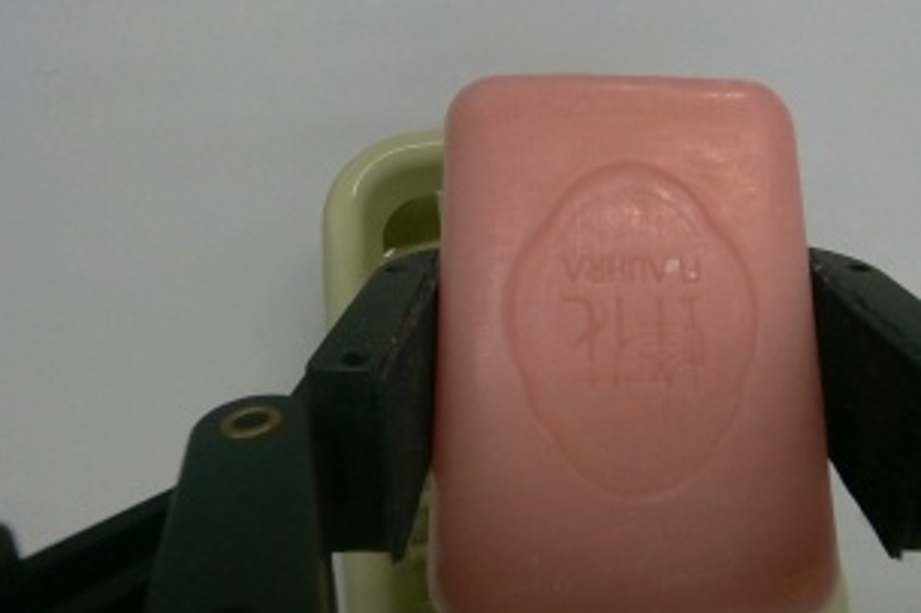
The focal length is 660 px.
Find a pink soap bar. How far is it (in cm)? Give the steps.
Location: (632, 478)
Opposite edges: (439, 348), (813, 348)
Span in the image = 813 − 439 = 374 px
Physical span ≈ 4.8 cm
Depth = focal length × physical span ÷ span in the image = 660 × 4.8 ÷ 374 = 8.5 cm
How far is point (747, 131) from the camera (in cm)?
8.9
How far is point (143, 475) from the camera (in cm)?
14.6
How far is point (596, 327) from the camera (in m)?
0.081
